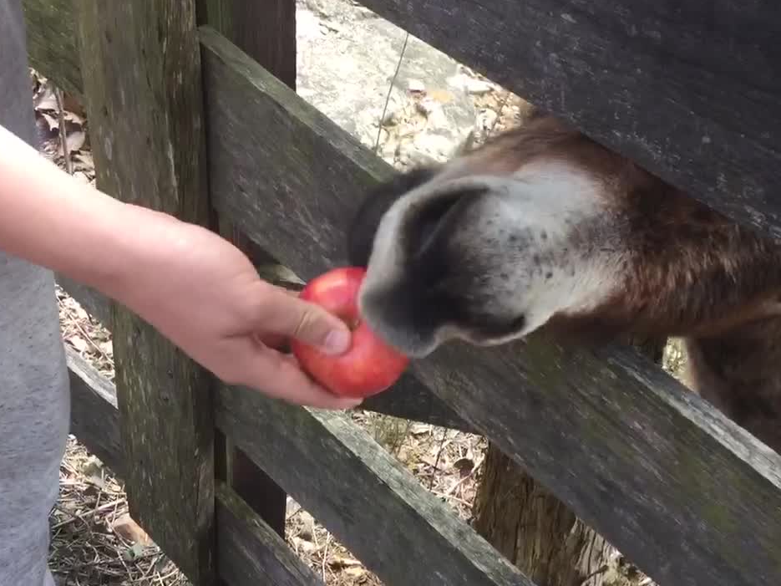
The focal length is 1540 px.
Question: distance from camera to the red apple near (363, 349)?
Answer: 87.0 centimeters from the camera.

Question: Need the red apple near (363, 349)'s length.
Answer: Roughly 7.5 centimeters at its longest.

